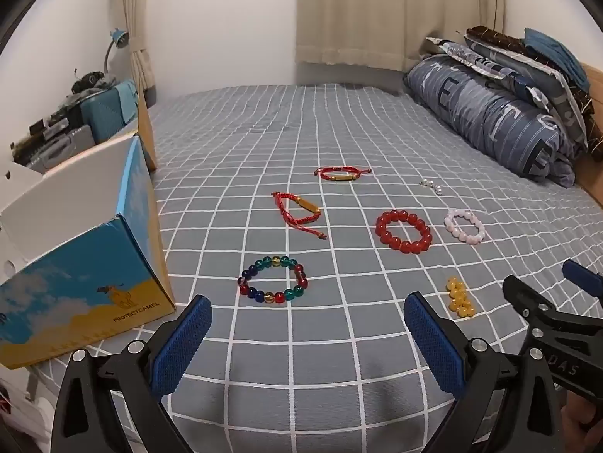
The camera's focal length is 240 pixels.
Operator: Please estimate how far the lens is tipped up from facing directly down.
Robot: Approx. 52 deg
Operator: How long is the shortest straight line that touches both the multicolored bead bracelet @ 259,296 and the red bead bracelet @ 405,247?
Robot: Approx. 4 inches
